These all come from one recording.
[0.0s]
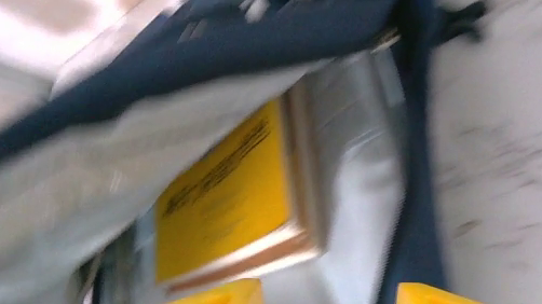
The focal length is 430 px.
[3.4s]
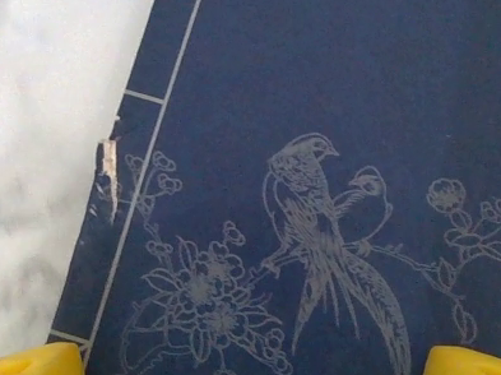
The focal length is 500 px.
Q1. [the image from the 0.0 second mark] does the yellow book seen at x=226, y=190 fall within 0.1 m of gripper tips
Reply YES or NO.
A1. NO

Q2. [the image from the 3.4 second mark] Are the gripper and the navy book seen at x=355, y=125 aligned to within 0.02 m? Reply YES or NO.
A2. NO

